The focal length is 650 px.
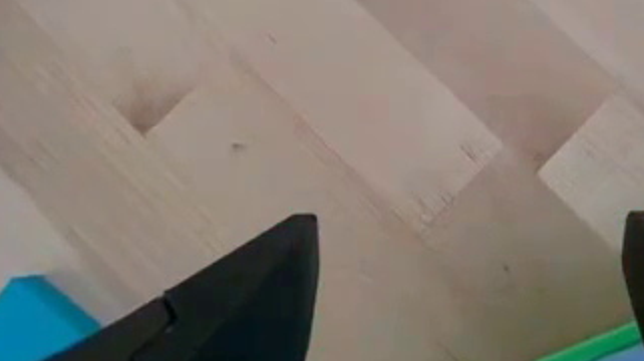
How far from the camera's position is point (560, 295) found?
0.755 feet

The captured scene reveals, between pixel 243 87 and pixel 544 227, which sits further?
pixel 243 87

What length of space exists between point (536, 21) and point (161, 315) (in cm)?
20.6

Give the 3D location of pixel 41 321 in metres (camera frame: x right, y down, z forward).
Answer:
(-0.095, 0.048, 0.243)

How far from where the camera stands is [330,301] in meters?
0.244

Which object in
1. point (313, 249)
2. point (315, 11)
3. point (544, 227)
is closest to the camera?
point (313, 249)

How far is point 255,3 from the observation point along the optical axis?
0.845 ft

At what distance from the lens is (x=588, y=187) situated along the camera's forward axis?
0.231 m

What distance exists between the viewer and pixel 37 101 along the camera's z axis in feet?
0.879

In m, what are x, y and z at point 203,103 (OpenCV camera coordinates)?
(-0.044, -0.030, 0.257)

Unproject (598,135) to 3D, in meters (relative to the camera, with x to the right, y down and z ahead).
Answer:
(0.104, -0.017, 0.232)

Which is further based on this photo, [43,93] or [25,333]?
[43,93]

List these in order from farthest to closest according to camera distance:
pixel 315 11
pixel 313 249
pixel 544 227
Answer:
pixel 315 11 → pixel 544 227 → pixel 313 249

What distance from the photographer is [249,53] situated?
0.840 ft

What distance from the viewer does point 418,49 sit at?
0.806 ft

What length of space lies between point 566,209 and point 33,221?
199 mm

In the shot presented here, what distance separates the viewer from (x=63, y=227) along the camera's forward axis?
0.262 metres

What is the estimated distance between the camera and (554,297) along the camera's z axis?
0.230m

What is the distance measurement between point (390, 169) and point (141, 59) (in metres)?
0.106

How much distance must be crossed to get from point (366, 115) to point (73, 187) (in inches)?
4.48

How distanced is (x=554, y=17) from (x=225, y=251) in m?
0.153

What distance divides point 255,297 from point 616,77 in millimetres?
201

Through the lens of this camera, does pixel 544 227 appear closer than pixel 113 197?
Yes
